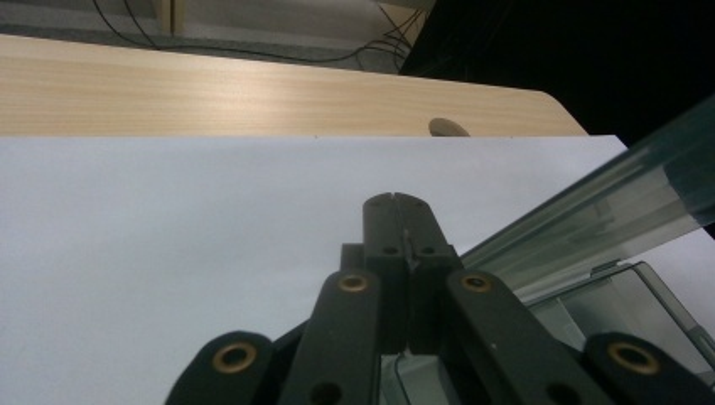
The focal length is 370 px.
Question: Is the spot at pixel (x=203, y=302) nearer to the point the photo was taken from than the spot at pixel (x=383, y=19)?
Answer: Yes.

Question: Give me the depth of the spot at pixel (x=289, y=208).
Answer: 19.4 cm.

Question: Has the spot at pixel (x=479, y=186) got more than 14 cm of space between it and the camera?
Answer: Yes.

Question: what is distance of the spot at pixel (x=66, y=117) to the camera
Answer: 20.0 cm.

Question: What is the depth value of the spot at pixel (x=604, y=31)?
Answer: 86.9 cm.

Question: What's the camera's distance to the spot at pixel (x=584, y=149)?
Answer: 38.4 cm.

Question: Tell me how far it is between the spot at pixel (x=604, y=31) and the spot at pixel (x=383, y=19).
Answer: 122.4 cm.

